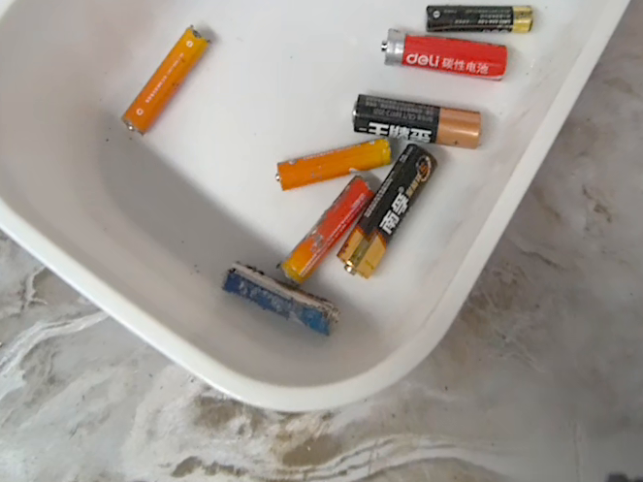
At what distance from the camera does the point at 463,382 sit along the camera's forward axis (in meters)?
0.243

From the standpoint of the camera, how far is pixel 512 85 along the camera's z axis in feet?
0.829

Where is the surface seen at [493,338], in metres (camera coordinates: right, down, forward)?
(0.065, 0.033, 0.244)

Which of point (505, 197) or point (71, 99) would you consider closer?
point (505, 197)

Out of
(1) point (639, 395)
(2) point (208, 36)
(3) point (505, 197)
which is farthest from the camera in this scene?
(2) point (208, 36)

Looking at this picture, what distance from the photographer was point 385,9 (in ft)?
0.860

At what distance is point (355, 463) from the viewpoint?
24.2 centimetres

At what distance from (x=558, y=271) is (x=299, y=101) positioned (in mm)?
118

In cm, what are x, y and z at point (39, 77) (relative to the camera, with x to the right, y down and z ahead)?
(-9.4, -5.3, 22.8)

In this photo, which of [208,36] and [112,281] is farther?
[208,36]

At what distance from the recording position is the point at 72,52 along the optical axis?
0.774 feet

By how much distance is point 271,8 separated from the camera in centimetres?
26.5

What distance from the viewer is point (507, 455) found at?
0.782 ft

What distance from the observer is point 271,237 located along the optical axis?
252mm

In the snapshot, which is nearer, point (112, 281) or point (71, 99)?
point (112, 281)

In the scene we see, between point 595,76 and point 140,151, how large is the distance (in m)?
0.186

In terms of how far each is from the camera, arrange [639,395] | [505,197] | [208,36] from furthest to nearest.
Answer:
[208,36] > [639,395] > [505,197]

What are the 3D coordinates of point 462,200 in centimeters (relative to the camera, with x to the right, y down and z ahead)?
(5.5, -1.6, 24.7)

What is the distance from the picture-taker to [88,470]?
24.8 centimetres

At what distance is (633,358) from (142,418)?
0.179m

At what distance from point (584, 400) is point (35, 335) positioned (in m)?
0.200

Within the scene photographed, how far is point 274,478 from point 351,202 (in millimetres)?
93

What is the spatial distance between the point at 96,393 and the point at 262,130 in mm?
106
